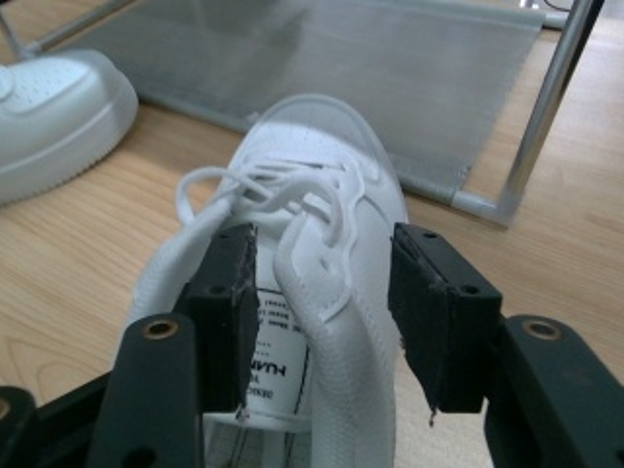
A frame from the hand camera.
**Question:** Less than 34 millimeters between the lens and the point at <194, 383>?
(a) Yes (b) No
**Answer:** (b) No

**Question:** how far away is the point at <330, 75> from the camera in this shot
(a) 62 millimeters (b) 365 millimeters (c) 202 millimeters (d) 112 millimeters
**Answer:** (b) 365 millimeters

**Question:** If you measured straight from the point at <363, 449> to the point at <316, 328> with a ruler, what would you get?
(a) 27 millimeters (b) 16 millimeters
**Answer:** (a) 27 millimeters

